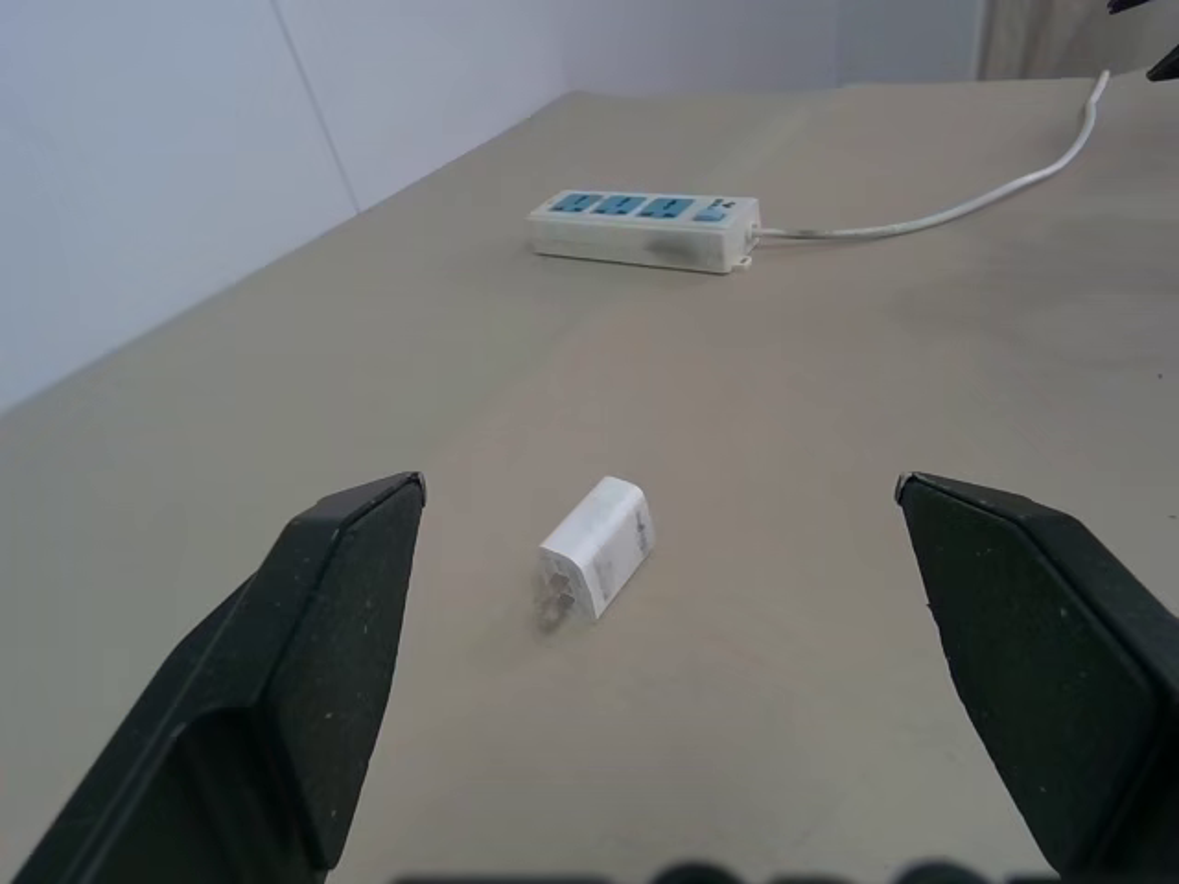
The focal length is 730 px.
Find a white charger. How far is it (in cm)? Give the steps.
Position in the image: (603, 538)
Edges: (560, 592), (643, 493)
Size in the image = √((643 - 560)² + (592 - 493)²) = 129 px
Actual size ≈ 4.9 cm
Distance = focal length × actual size / size in the image = 730 × 4.9 / 129 = 27.7 cm
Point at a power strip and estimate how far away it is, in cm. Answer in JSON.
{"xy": [673, 231], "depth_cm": 48.5}
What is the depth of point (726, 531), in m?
0.305
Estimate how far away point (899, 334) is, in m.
0.389
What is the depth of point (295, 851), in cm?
6.7
